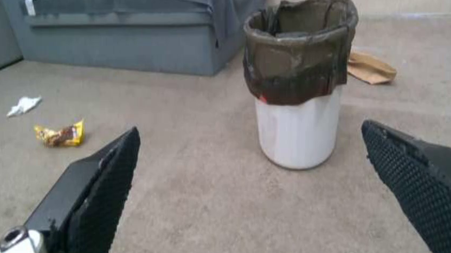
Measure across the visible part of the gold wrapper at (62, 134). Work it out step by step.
Actual span ~ 15.7 cm
Opposite edges: (36, 138), (85, 132)
Apparent span = sqrt((85 - 36)**2 + (138 - 132)**2) = 49 px
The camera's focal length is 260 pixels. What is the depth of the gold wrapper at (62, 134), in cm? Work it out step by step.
Distance = focal length * actual span / apparent span = 260 * 15.7 / 49 = 83.3 cm
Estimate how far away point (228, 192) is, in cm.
59.2
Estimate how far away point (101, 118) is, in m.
0.94
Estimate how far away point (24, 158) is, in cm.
79.3
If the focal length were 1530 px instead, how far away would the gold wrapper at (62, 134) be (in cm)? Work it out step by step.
Distance = focal length * actual span / apparent span = 1530 * 15.7 / 49 = 490.2 cm
